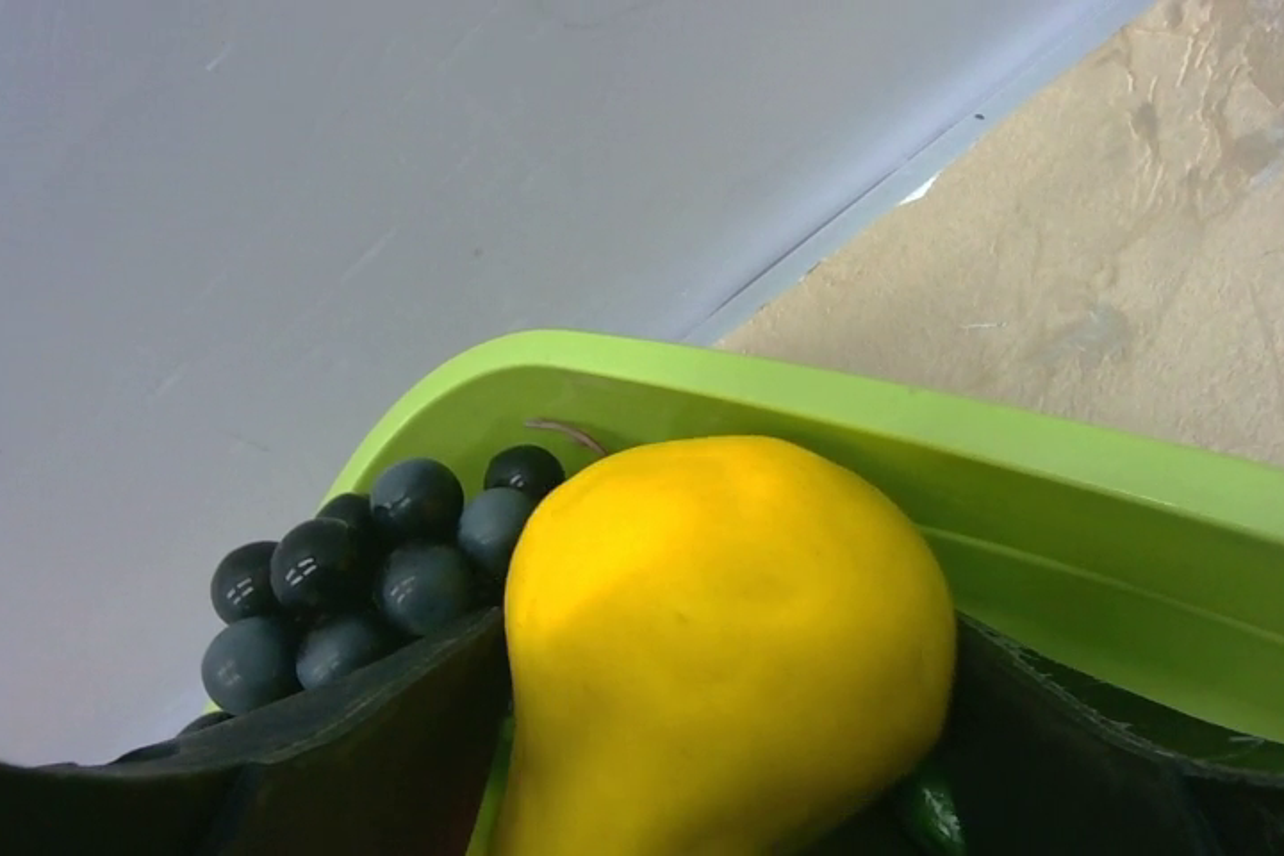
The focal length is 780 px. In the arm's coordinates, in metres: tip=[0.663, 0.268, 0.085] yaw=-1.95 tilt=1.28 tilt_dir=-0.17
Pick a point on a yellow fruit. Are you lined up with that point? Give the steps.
Yellow fruit: pixel (732, 614)
Spot straight below the gripper: (709, 628)
Offset right in the image ~ 0.032 m
Offset up in the image ~ -0.011 m
Image right, in the arm's axes = (cos(yaw), sin(yaw)) = (cos(-1.95), sin(-1.95)) = (-0.370, -0.929)
Image up, in the arm's axes = (-sin(yaw), cos(yaw)) = (0.929, -0.370)
Move = offset right * image right + offset up * image up = 0.032 * (-0.370, -0.929) + (-0.011) * (0.929, -0.370) = (-0.022, -0.026) m
Target = tip + move = (0.663, 0.268) + (-0.022, -0.026) = (0.641, 0.242) m
Distance to move = sqrt((-0.022)**2 + (-0.026)**2) = 0.034 m
Lined up (within 0.02 m)? 0.034 >= 0.02, so no
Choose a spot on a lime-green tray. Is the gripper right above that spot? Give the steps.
Lime-green tray: pixel (1240, 587)
Spot straight below the gripper: (709, 628)
Offset right in the image ~ 0.085 m
Offset up in the image ~ -0.007 m (measured in the arm's xy plane; from this camera angle, the point appears above the landing spot)
Image right, in the arm's axes = (cos(yaw), sin(yaw)) = (cos(-1.95), sin(-1.95)) = (-0.370, -0.929)
Image up, in the arm's axes = (-sin(yaw), cos(yaw)) = (0.929, -0.370)
Move = offset right * image right + offset up * image up = 0.085 * (-0.370, -0.929) + (-0.007) * (0.929, -0.370) = (-0.038, -0.076) m
Target = tip + move = (0.663, 0.268) + (-0.038, -0.076) = (0.625, 0.192) m
Distance to move = sqrt((-0.038)**2 + (-0.076)**2) = 0.085 m
Lined up (within 0.02 m)? 0.085 >= 0.02, so no
